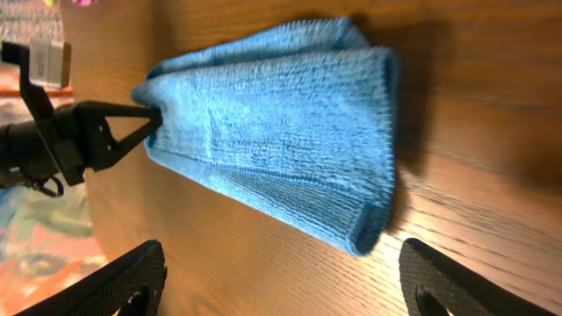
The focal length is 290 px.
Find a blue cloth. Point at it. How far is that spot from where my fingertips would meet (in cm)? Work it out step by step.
Where the fingertips would meet: at (277, 261), depth ≈ 9.5 cm
Blue cloth: at (274, 101), depth ≈ 16.7 cm
Ahead = object depth - fingertip depth = 16.7 - 9.5 = 7.2 cm
Right of the fingertips ≈ -0.2 cm
Down from the fingertips ≈ -6.7 cm
Straight-line distance = √(ahead² + right² + down²) = √(7.2² + (-0.2)² + (-6.7)²) = 9.8 cm
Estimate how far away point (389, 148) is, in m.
0.124
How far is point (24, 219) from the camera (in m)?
1.094
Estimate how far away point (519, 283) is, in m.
0.107
